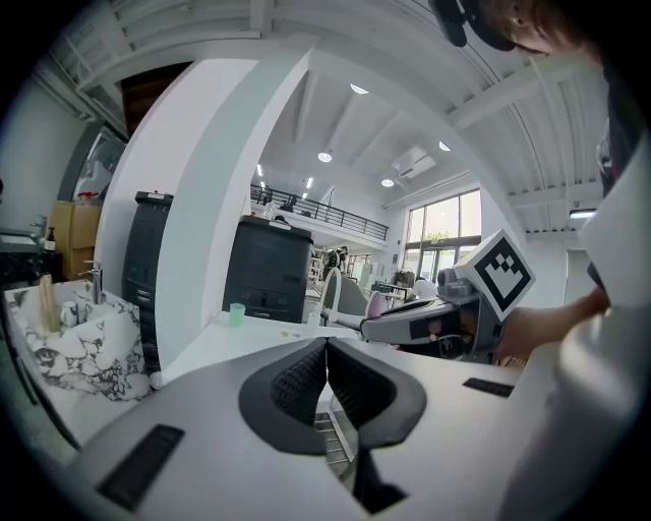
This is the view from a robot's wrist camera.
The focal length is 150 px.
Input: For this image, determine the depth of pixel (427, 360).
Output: Around 2.5 inches.
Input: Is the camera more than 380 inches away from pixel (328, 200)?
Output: No
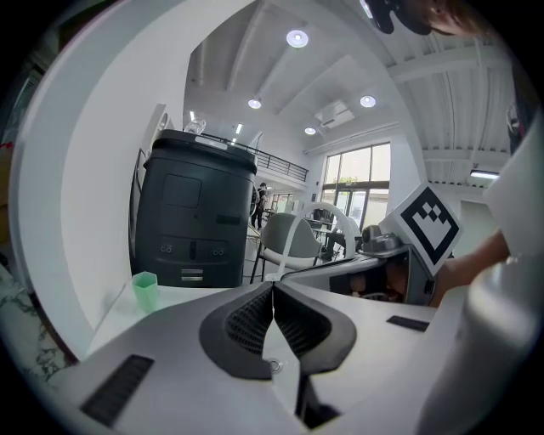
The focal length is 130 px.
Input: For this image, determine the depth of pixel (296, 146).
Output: Around 246.1 inches.
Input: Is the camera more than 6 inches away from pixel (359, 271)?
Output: No
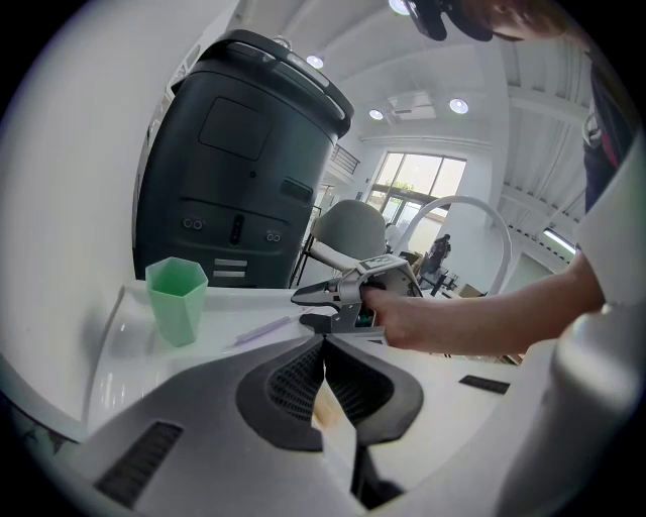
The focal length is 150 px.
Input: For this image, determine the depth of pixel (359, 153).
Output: Around 230.8 inches.
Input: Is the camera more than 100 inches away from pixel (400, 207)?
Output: Yes
